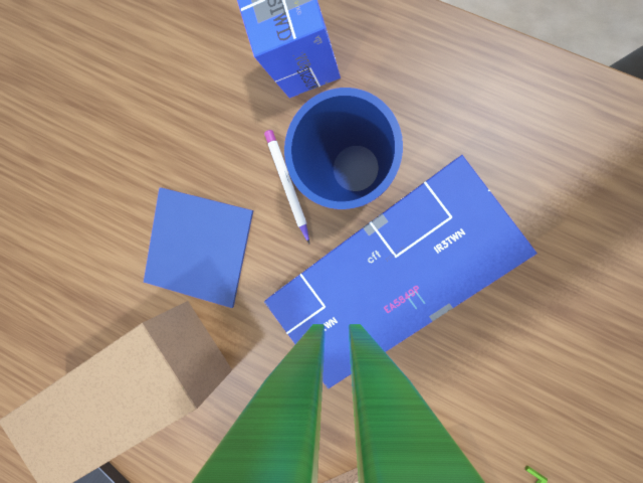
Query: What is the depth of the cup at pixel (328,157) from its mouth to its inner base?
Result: 0.101 m.
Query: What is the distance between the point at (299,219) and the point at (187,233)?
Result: 0.106 m.
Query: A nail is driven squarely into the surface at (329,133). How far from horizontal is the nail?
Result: 6°.
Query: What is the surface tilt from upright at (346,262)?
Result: 90°.
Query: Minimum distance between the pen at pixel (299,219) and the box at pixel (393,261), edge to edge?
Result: 0.015 m.
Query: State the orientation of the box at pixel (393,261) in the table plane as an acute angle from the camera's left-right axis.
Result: 37°.
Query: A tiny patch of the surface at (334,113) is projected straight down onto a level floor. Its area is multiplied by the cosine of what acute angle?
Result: 88°.
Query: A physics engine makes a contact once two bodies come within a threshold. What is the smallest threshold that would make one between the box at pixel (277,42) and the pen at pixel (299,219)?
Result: 0.030 m.
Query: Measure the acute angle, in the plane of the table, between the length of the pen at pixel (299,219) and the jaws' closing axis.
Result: 70°.
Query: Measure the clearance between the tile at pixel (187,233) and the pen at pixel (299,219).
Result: 0.034 m.
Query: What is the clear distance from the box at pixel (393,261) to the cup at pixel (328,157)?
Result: 0.015 m.
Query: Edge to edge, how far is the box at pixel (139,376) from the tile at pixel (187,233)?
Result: 0.006 m.
